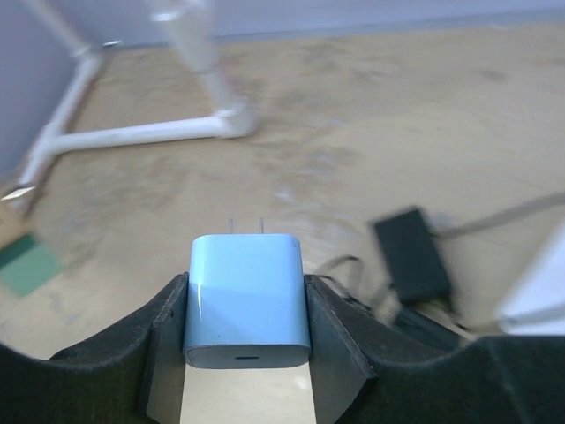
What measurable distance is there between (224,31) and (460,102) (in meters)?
0.387

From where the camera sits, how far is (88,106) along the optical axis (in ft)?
2.134

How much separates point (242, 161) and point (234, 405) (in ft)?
0.868

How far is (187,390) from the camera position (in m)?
0.346

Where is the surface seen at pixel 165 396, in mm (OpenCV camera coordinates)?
(-30, 47, 94)

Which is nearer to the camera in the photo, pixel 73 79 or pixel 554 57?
pixel 554 57

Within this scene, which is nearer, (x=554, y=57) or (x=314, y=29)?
(x=554, y=57)

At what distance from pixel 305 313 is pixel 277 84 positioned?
424 millimetres

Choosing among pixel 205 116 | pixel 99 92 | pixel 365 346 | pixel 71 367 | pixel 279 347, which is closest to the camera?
pixel 71 367

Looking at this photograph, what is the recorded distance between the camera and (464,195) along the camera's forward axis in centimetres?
34.7

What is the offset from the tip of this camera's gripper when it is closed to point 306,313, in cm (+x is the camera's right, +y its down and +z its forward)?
(2.1, 0.6, -1.8)

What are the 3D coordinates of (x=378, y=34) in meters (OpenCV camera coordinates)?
(0.117, -0.218, 0.482)

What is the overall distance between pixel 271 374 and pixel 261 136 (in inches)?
10.63

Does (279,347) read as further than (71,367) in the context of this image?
Yes

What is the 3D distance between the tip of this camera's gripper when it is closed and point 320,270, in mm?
219

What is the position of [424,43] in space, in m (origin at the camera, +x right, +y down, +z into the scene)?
(0.160, -0.191, 0.449)

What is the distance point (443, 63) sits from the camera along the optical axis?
0.425 m

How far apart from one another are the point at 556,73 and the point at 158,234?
43.8cm

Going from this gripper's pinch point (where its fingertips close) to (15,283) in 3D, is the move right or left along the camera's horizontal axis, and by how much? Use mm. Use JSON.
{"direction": "left", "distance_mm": 191}

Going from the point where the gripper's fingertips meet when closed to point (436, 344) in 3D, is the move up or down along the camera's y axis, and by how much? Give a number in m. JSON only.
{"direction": "down", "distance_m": 0.061}

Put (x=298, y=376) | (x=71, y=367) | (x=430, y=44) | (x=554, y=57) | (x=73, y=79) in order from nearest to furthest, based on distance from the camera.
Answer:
1. (x=71, y=367)
2. (x=298, y=376)
3. (x=554, y=57)
4. (x=430, y=44)
5. (x=73, y=79)

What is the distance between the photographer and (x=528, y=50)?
1.302 ft

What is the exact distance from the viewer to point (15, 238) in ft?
0.866

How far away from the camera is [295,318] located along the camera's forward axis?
0.404 ft

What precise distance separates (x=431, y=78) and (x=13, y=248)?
42.5 centimetres

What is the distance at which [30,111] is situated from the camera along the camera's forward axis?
26.30 inches

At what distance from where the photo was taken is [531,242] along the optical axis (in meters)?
0.311
